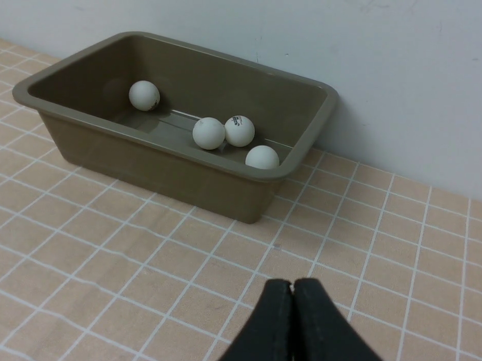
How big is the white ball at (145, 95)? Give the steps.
Actual size: about 3.9 cm
Opposite edges: (128, 95), (159, 95)
Size in the image = 159 - 128 = 31 px
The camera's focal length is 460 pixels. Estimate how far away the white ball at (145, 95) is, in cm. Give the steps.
Distance = focal length * actual size / size in the image = 460 * 3.9 / 31 = 57.9 cm
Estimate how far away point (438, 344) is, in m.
0.409
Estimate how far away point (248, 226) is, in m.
0.491
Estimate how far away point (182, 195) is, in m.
0.494
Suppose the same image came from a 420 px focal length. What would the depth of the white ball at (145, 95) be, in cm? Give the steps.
Distance = focal length * actual size / size in the image = 420 * 3.9 / 31 = 52.8 cm
